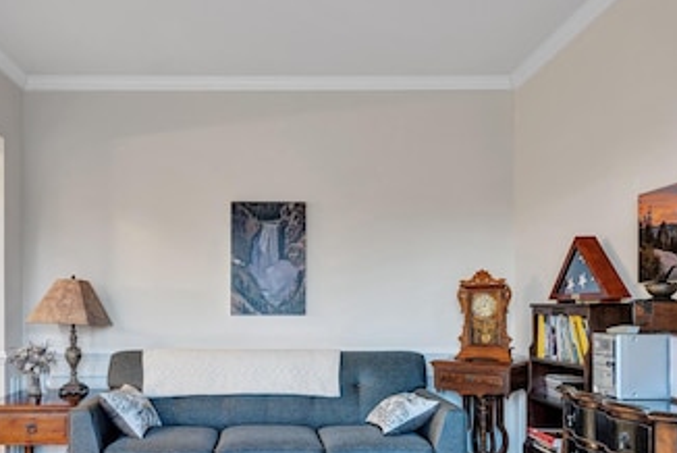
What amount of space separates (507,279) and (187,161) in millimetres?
2280

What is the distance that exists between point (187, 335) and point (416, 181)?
1.85 metres

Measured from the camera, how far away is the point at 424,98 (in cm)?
427

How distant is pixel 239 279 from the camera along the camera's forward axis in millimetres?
3971

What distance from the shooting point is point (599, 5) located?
10.8 feet

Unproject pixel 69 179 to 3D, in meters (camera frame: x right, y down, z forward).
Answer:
(-1.81, -0.31, 3.96)

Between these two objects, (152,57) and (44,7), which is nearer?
(44,7)

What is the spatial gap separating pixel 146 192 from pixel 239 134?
735 mm

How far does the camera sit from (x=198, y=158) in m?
4.07

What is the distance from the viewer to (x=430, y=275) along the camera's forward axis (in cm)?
414

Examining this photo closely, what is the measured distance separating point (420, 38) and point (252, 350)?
2.10m

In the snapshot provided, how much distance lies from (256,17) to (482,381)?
7.62 ft

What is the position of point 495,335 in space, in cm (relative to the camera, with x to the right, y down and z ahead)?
(94, 68, 374)

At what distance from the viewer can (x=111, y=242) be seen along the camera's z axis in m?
3.93

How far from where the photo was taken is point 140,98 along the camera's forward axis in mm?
4068

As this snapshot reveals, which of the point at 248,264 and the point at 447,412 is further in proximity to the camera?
the point at 248,264

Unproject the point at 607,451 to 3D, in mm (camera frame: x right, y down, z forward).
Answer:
(968, 825, 2220)

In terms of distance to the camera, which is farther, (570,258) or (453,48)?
(453,48)

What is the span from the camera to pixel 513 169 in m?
4.26

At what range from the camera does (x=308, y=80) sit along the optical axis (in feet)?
13.6

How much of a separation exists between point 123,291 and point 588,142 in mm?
2898
